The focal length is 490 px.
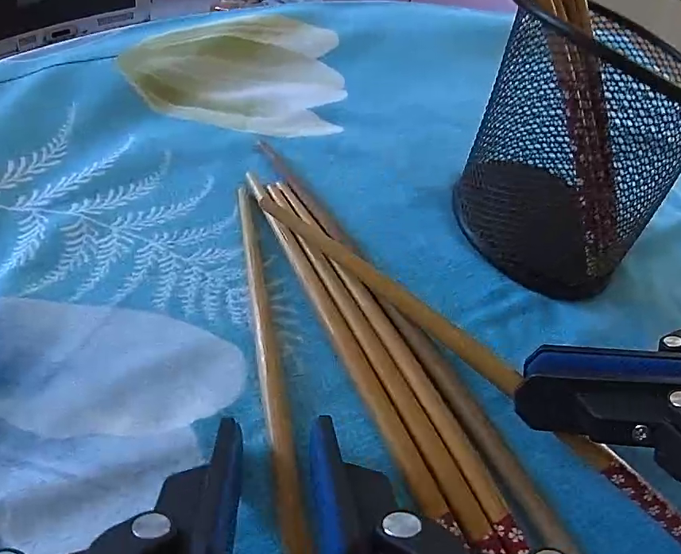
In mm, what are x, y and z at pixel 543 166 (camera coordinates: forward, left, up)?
(158, -71, 39)

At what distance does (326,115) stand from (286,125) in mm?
23

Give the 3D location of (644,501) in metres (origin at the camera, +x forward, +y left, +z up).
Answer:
(0.128, -0.104, -0.071)

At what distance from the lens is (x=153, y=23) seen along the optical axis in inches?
10.35

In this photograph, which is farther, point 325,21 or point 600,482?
point 325,21

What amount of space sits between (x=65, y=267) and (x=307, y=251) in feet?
0.284

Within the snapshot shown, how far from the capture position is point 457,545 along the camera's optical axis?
0.072 m

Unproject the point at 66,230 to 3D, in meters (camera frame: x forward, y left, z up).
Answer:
(0.161, 0.101, 0.019)

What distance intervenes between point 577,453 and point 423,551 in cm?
9.4

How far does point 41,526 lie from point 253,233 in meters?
0.120

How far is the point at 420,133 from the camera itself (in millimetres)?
239

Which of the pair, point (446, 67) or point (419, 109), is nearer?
point (419, 109)

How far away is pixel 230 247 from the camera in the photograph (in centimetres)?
17.1

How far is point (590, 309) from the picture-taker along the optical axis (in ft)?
0.598

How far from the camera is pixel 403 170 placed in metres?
0.216

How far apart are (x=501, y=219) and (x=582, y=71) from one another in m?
0.068

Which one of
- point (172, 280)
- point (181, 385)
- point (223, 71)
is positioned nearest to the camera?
point (181, 385)

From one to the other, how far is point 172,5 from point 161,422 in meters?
2.487

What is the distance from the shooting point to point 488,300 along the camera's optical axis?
174 millimetres

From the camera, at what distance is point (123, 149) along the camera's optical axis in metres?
0.196

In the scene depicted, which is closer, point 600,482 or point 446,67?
point 600,482

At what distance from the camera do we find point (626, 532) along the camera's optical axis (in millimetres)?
122

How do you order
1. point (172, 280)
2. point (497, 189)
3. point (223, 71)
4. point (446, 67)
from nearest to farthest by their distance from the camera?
point (172, 280) → point (497, 189) → point (223, 71) → point (446, 67)
